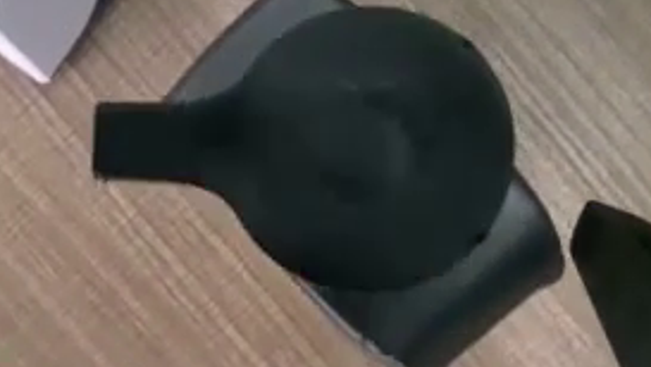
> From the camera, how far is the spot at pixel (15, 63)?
approximately 21.0 cm
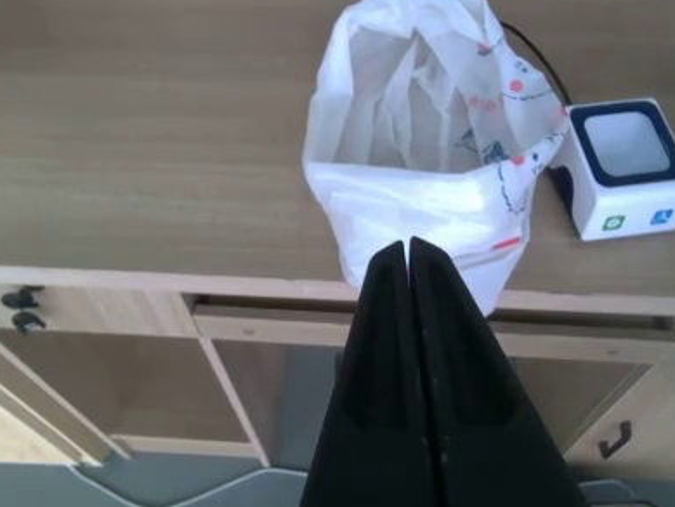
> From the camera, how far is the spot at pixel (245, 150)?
approximately 50.2 cm
